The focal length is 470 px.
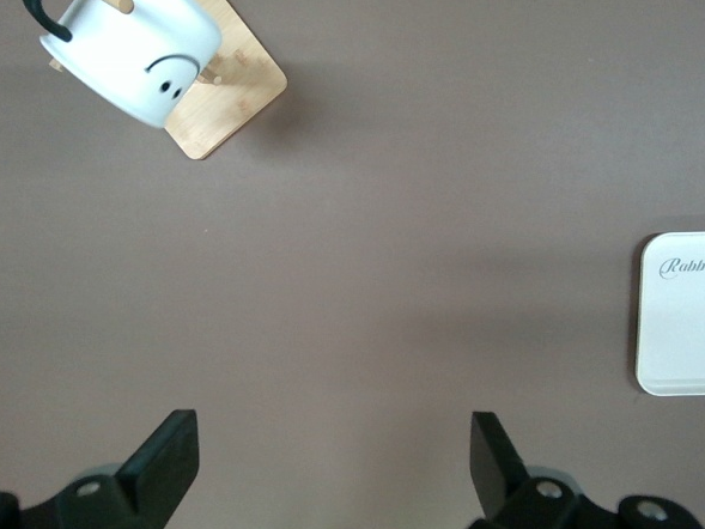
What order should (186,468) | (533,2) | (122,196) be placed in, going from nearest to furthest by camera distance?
1. (186,468)
2. (533,2)
3. (122,196)

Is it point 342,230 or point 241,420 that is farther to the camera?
point 241,420

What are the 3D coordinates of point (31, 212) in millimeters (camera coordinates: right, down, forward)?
(-424, -69, 619)

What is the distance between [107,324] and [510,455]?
0.64 metres

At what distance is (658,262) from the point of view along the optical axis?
592 millimetres

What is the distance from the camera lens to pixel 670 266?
592 mm

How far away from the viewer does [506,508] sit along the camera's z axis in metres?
0.10

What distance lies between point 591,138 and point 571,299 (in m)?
0.21

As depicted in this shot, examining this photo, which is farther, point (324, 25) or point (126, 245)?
point (126, 245)

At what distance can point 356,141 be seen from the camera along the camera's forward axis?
1.935 ft

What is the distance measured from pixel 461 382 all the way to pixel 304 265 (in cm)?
26.6

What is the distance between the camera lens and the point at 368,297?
61.8cm

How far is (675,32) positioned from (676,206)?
0.21m

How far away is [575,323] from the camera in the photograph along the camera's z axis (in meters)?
0.61

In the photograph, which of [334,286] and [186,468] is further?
[334,286]

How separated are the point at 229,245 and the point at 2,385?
381 mm

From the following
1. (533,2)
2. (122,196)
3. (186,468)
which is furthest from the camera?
(122,196)

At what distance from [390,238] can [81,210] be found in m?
0.41

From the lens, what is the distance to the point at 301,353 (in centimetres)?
63.3

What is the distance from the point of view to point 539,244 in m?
0.60

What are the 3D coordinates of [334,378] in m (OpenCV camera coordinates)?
(-0.024, 0.156, 0.636)

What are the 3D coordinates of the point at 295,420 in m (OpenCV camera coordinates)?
(-0.079, 0.217, 0.647)

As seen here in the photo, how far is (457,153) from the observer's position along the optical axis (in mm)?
587
